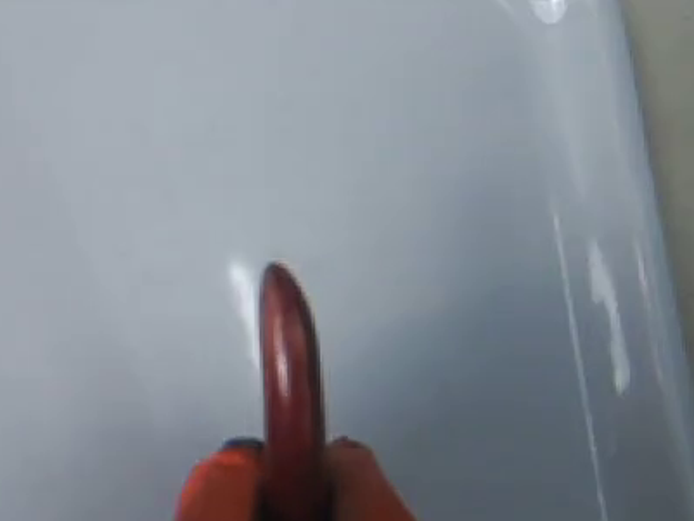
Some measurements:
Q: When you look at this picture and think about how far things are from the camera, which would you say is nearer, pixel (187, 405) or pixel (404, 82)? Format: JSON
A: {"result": "pixel (187, 405)"}
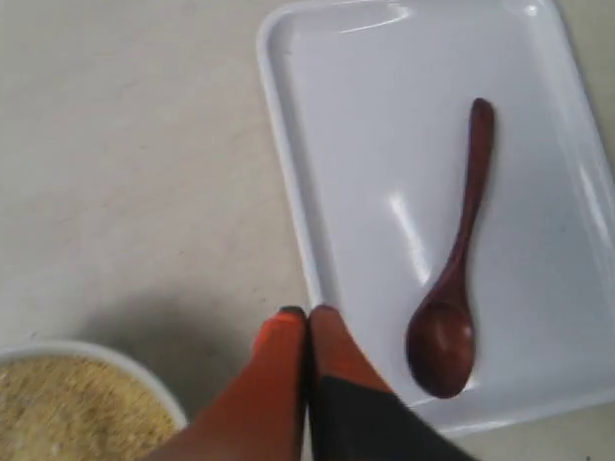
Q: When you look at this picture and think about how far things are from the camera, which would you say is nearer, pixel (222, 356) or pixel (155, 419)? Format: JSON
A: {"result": "pixel (155, 419)"}
